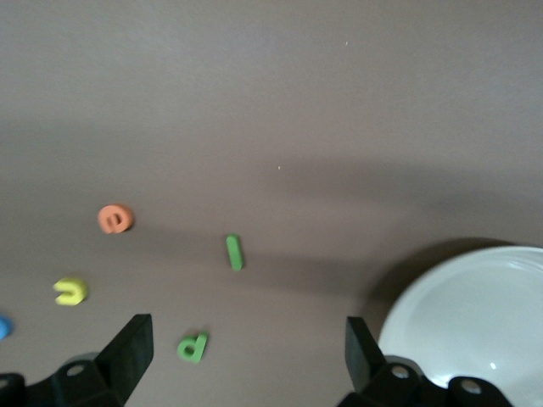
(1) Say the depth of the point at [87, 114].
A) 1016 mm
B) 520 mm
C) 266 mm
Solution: C
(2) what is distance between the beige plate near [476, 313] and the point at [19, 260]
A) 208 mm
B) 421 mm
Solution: B
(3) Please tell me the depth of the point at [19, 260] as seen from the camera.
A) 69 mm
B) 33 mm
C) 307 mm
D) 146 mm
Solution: C
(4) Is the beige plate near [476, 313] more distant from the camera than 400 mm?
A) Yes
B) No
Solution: B
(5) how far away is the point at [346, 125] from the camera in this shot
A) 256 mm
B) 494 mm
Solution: A
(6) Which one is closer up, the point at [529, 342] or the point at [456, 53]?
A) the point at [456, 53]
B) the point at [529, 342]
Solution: A
